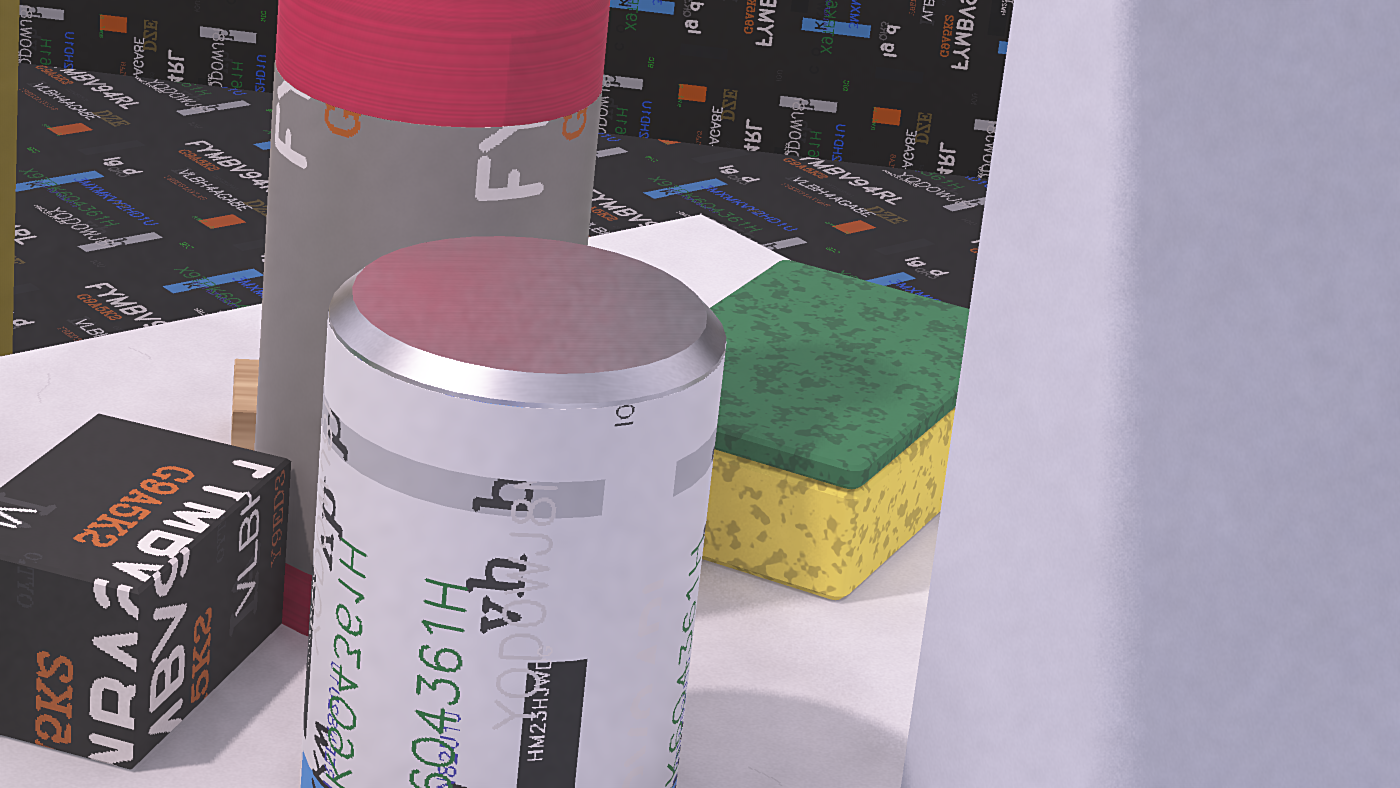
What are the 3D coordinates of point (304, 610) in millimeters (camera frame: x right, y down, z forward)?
(-85, 47, 721)

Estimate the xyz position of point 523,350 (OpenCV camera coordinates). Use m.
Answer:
(-0.032, -0.008, 0.598)

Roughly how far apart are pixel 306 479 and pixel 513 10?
11.4 centimetres

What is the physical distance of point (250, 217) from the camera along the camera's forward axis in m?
2.970

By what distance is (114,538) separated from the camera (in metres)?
0.667

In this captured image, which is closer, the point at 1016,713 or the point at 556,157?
the point at 1016,713

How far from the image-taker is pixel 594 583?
0.606 metres

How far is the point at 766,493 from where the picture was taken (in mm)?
761

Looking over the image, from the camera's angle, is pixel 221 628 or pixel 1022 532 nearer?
pixel 1022 532

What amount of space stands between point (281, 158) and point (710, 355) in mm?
128

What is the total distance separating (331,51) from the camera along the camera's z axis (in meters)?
0.672

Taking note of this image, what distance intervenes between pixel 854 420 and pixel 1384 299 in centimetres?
26.6

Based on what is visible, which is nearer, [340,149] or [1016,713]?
[1016,713]

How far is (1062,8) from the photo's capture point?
22.88 inches

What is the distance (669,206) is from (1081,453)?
8.269 feet

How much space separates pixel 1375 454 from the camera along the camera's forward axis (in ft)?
1.715

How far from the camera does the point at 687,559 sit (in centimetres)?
62.4
